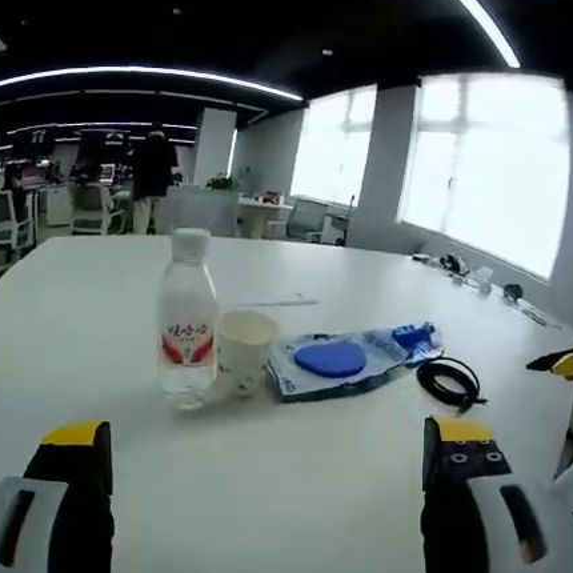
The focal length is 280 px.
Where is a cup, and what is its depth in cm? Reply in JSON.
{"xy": [245, 332], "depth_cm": 29.2}
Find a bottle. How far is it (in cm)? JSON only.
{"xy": [188, 309], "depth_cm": 22.3}
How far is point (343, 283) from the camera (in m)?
0.76
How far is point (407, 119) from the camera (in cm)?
229.3
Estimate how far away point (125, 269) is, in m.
0.60
